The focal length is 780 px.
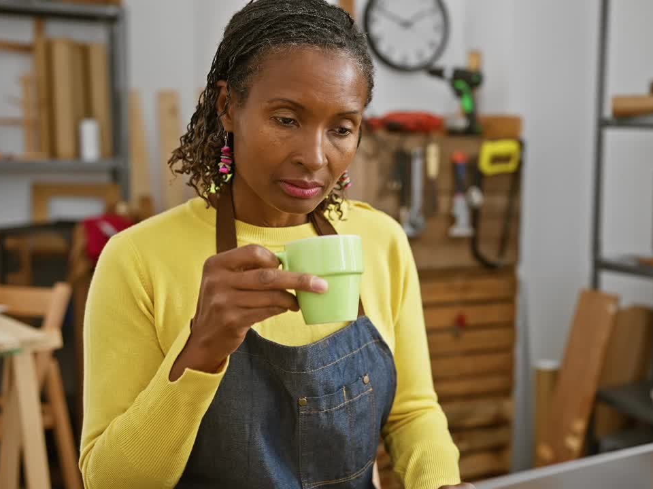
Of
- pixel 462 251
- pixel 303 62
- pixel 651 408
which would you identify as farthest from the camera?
pixel 462 251

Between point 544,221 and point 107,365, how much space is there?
8.72 feet

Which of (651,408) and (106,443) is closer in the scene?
(106,443)

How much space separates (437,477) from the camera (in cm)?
110

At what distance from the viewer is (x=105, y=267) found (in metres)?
1.04

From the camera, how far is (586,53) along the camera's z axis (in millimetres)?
3275

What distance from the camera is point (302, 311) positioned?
758mm

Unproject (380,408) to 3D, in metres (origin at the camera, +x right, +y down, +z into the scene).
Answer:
(0.08, 0.24, 1.15)

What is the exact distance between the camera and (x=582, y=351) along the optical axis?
277cm

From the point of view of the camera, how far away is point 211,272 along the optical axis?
788 mm

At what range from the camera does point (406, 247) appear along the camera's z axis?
4.16 ft

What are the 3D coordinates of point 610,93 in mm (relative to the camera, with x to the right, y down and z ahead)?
(1139, -608, 3087)

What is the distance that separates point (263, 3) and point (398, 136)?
1883 mm

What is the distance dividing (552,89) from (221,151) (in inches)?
98.8

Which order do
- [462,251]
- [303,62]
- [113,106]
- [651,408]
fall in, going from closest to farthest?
[303,62] → [651,408] → [462,251] → [113,106]

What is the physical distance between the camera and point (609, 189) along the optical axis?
3070 millimetres

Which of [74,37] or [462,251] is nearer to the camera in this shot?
[462,251]

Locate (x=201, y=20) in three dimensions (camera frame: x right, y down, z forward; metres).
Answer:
(-0.61, -1.09, 3.84)

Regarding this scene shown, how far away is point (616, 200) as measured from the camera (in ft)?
9.97

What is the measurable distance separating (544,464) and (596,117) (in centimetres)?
143

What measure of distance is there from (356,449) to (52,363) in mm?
1848

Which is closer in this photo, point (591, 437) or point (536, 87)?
point (591, 437)

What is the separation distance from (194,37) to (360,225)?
9.54 ft
